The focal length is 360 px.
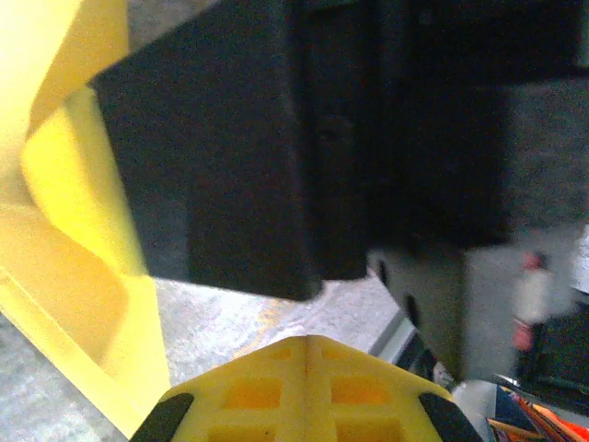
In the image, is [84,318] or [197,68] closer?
[197,68]

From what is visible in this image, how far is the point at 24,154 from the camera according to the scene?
0.247ft

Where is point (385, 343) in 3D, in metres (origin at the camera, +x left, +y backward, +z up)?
(-0.061, -0.257, -0.087)

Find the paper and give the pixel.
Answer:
[55, 231]

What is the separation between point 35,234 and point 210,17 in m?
0.071

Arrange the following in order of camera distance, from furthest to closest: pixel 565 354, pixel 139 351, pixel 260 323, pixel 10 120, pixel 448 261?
1. pixel 565 354
2. pixel 260 323
3. pixel 139 351
4. pixel 10 120
5. pixel 448 261

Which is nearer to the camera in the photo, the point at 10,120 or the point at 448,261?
the point at 448,261

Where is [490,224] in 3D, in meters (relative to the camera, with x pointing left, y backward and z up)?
(-0.025, -0.047, 0.000)

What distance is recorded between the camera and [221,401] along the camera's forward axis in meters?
0.062

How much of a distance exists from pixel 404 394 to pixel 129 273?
55mm

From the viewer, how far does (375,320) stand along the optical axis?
0.778ft

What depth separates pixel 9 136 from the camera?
0.082 m

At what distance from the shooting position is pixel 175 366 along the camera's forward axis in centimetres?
12.5

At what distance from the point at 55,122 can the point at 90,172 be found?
0.011m

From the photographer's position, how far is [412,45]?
6.1 centimetres

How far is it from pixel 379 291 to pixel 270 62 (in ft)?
0.662

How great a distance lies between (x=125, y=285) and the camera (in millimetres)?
107

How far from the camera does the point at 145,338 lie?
0.115 metres
